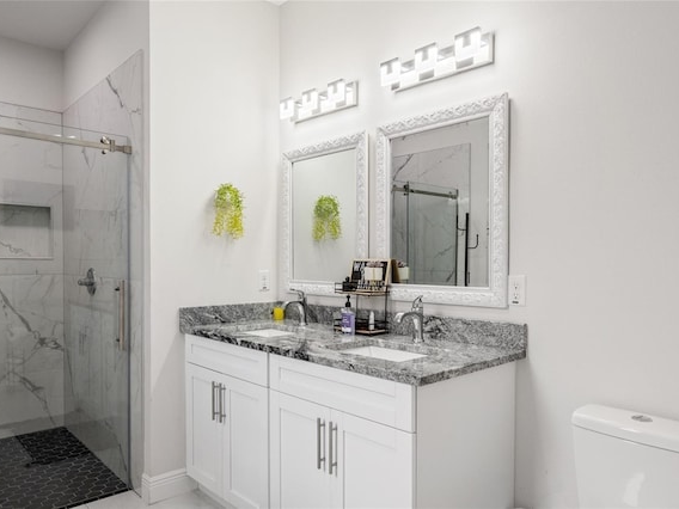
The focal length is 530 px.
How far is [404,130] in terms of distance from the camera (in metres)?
2.46

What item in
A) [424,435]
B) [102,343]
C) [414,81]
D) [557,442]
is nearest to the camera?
[424,435]

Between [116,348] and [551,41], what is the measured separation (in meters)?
2.53

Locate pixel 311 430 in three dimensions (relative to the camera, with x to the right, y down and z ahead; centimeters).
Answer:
(-10, 66, 200)

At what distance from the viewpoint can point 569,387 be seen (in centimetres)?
193

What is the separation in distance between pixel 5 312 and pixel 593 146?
2.61m

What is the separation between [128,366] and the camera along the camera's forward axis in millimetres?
2838

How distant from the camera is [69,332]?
2.74m

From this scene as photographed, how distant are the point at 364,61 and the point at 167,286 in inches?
59.6

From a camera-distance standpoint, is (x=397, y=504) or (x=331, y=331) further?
(x=331, y=331)

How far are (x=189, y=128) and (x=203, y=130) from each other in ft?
0.27

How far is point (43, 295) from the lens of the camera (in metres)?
2.63

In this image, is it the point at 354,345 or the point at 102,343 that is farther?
the point at 102,343

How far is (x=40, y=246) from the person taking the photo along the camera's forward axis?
2606 mm

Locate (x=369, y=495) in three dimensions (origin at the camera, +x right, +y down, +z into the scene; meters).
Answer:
(0.10, 0.80, 1.76)

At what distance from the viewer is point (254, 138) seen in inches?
121

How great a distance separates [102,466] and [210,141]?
183 centimetres

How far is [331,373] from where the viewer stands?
6.27ft

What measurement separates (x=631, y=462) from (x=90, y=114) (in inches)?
133

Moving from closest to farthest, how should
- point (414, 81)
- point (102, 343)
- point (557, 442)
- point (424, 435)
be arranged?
point (424, 435) < point (557, 442) < point (414, 81) < point (102, 343)

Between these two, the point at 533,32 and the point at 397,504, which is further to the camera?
the point at 533,32

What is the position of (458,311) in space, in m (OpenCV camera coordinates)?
(0.51, 0.24, 2.27)

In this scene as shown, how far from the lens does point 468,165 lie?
2.23 metres
